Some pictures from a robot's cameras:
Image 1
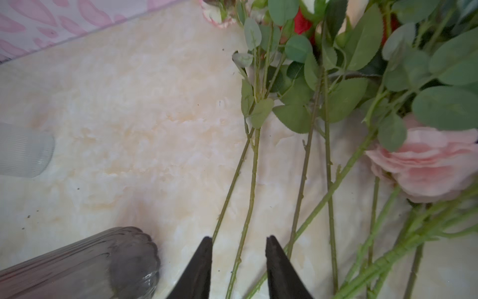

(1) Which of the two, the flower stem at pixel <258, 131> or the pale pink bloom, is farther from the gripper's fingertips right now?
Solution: pale pink bloom
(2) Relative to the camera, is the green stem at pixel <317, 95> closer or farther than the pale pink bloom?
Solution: farther
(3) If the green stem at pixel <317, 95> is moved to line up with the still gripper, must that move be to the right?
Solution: No
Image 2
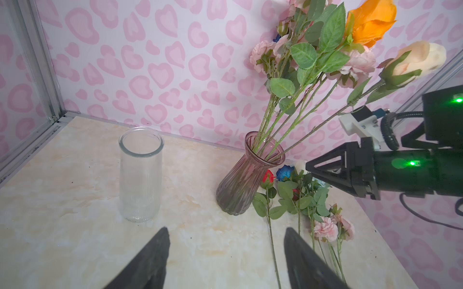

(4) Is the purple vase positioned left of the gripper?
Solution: No
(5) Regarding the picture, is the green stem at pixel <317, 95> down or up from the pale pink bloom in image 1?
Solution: up
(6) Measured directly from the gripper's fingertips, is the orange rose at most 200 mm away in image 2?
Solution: No
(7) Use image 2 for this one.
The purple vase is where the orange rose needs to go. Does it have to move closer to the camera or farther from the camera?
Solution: farther
